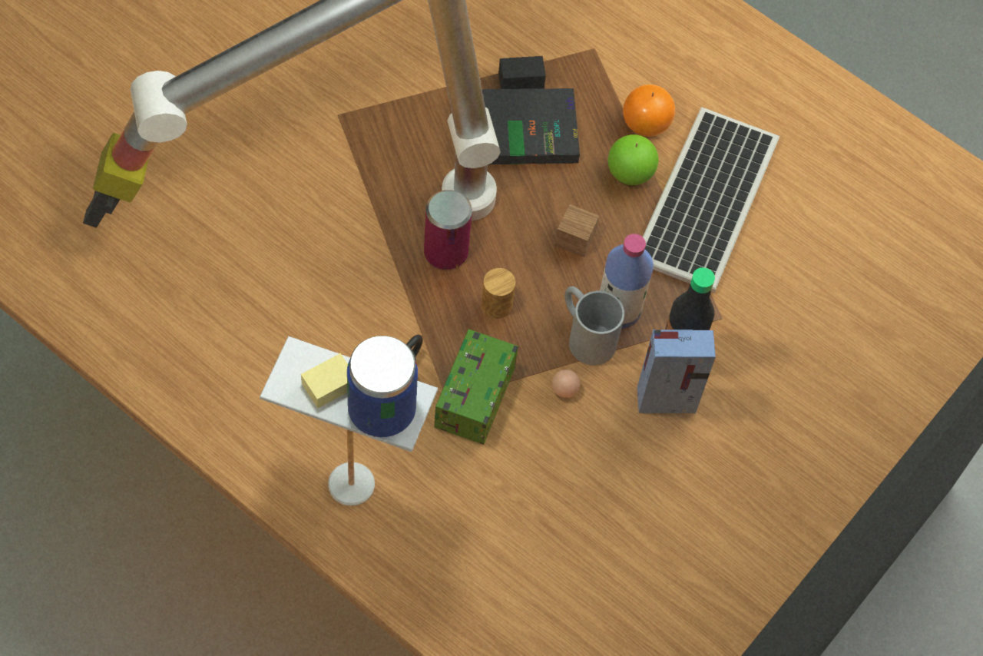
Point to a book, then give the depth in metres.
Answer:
[534, 125], 2.800 metres

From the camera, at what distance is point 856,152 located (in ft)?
9.322

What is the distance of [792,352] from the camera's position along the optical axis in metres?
2.665

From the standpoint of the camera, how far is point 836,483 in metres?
2.568

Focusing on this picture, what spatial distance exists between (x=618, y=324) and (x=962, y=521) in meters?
1.295

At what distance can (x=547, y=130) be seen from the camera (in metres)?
2.797

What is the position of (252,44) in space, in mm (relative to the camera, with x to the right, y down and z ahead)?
(-299, -353, 2287)

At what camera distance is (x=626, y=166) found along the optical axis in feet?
8.966

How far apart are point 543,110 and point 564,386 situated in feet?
1.577

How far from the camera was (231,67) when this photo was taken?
7.524ft

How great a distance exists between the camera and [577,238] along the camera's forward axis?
8.806ft

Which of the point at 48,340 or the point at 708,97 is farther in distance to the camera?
the point at 708,97

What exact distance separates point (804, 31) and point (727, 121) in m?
1.362

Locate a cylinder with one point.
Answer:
(498, 293)

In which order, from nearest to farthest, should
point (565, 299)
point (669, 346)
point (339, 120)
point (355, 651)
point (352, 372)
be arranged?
point (352, 372) → point (669, 346) → point (565, 299) → point (339, 120) → point (355, 651)

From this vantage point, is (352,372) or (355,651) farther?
(355,651)

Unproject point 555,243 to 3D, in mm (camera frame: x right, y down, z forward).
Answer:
(95, -126, 2719)

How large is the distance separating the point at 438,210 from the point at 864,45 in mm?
1813

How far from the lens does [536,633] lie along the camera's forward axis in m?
2.437
